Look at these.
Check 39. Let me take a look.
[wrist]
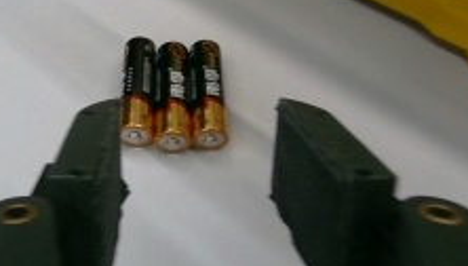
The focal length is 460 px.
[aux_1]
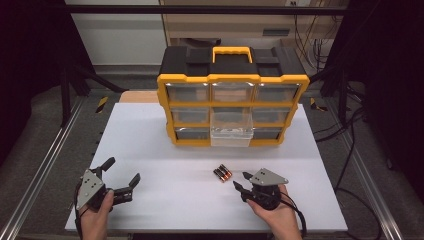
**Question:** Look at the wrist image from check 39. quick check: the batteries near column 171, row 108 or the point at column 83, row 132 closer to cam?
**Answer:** the point at column 83, row 132

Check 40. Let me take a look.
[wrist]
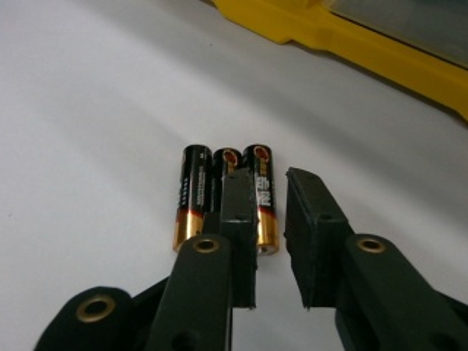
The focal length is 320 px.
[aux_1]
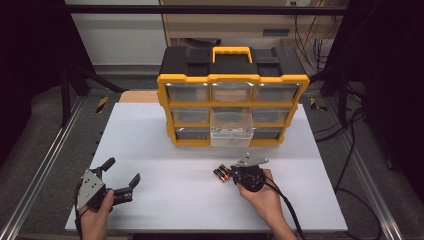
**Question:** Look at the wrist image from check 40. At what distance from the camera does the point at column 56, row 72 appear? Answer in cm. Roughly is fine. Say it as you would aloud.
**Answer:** twenty centimetres

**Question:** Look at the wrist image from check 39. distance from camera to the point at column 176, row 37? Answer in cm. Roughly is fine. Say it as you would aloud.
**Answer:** twenty-one centimetres

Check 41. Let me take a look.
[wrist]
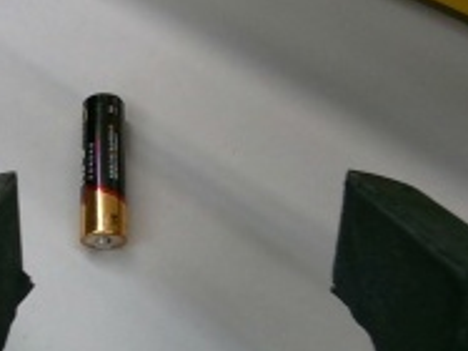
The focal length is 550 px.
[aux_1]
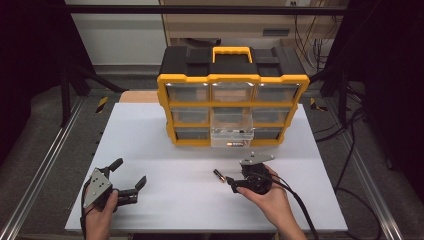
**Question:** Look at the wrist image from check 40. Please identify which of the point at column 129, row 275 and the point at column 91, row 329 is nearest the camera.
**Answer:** the point at column 91, row 329

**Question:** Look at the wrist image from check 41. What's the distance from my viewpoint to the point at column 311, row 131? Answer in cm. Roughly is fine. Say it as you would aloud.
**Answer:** eighteen centimetres

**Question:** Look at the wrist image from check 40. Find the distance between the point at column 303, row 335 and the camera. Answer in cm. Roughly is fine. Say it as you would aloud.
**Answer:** eleven centimetres

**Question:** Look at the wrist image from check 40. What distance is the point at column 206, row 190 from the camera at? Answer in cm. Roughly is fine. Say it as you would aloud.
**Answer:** fourteen centimetres

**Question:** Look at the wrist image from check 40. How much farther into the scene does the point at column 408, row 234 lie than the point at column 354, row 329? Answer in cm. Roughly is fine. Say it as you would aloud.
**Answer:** seven centimetres

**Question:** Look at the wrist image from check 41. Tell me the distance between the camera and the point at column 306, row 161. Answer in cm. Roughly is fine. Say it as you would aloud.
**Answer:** eighteen centimetres

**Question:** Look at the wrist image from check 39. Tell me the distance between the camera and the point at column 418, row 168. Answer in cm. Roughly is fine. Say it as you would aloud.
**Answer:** nineteen centimetres

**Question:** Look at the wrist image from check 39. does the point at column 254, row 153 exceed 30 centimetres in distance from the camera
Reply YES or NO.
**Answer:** NO

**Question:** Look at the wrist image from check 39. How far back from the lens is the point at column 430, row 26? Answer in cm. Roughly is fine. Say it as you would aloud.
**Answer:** twenty-three centimetres

